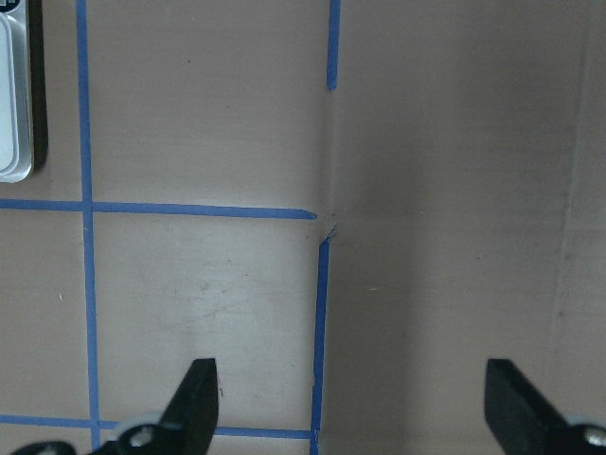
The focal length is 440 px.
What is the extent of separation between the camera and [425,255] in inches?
17.68

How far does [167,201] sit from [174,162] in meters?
0.040

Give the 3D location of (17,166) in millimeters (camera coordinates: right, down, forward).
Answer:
(-268, -55, 404)

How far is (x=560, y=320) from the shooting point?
0.462 meters

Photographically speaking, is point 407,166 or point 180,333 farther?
point 180,333

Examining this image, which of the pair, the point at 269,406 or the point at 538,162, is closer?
the point at 538,162

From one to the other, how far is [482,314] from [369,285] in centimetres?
12.1

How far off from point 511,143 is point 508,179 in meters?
0.035

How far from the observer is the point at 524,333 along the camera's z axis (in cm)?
46.4

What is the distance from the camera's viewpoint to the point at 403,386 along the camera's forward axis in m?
0.473

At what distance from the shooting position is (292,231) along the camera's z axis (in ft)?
1.462

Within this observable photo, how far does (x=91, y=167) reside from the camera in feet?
1.430

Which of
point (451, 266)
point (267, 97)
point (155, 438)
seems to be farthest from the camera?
point (451, 266)

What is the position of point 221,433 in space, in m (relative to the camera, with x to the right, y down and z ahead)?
(-0.098, 0.227, 0.485)

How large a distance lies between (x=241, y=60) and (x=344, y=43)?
0.097 meters

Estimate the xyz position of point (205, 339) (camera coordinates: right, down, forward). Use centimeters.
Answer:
(-11.0, 11.9, 46.6)

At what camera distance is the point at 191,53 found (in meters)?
0.417

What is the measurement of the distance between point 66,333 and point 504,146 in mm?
486

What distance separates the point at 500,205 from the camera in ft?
1.443

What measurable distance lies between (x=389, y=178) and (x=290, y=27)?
0.171 metres

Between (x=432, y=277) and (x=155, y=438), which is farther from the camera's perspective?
(x=432, y=277)

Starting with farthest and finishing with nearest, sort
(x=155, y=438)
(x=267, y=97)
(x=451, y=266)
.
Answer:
(x=451, y=266) → (x=267, y=97) → (x=155, y=438)

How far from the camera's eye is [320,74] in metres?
0.419
